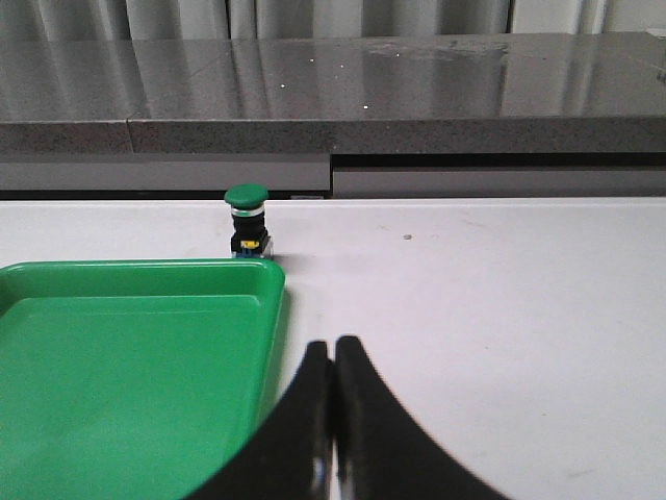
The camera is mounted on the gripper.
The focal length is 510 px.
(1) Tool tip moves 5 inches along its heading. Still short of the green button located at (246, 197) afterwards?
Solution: Yep
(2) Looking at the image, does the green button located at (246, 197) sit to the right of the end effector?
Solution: Nope
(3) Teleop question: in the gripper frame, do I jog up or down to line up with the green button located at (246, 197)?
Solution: Down
